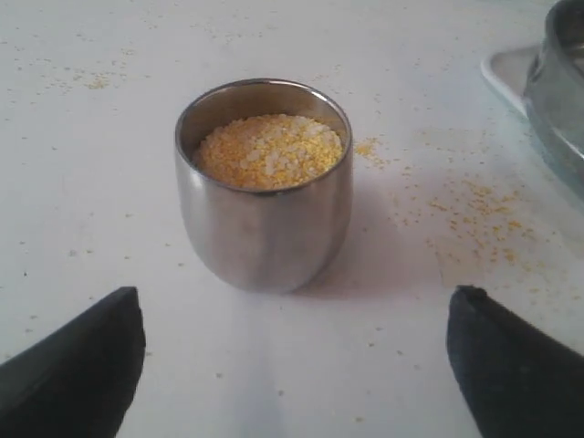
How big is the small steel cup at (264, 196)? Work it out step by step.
Actual span: about 8.9 cm
Edges: (264, 78), (264, 291)
Span in pixels = 291 - 78 = 213 px
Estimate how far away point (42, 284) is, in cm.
20.6
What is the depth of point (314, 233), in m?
0.166
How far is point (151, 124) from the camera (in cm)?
28.5
